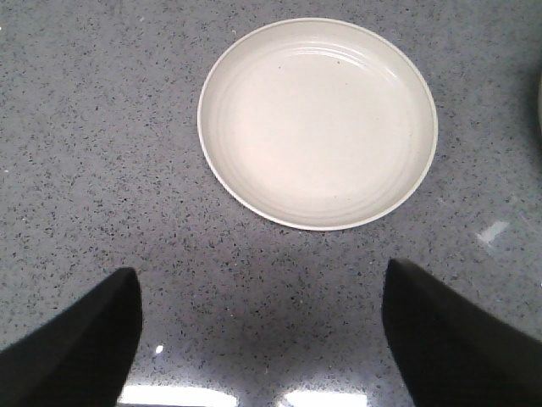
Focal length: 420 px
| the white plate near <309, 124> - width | 19.3 cm |
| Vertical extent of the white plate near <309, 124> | 2.6 cm |
